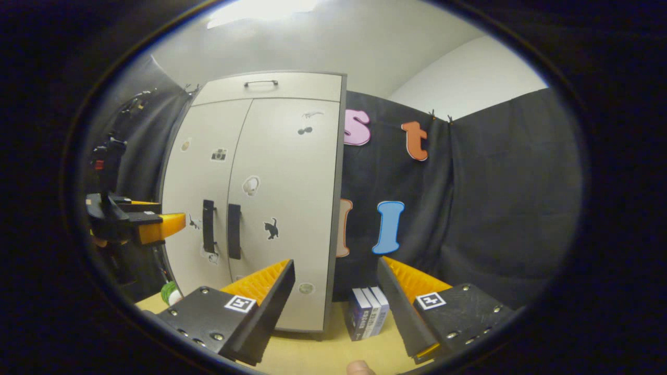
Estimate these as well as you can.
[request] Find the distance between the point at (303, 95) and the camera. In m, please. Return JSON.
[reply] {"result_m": 0.42}
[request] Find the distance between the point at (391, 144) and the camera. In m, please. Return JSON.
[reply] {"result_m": 0.79}
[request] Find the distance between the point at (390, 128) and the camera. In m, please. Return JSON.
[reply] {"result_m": 0.80}
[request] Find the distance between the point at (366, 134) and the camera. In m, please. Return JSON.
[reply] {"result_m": 0.78}
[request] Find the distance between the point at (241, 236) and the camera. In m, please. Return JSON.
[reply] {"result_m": 0.34}
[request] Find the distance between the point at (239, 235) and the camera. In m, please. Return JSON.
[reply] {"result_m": 0.34}
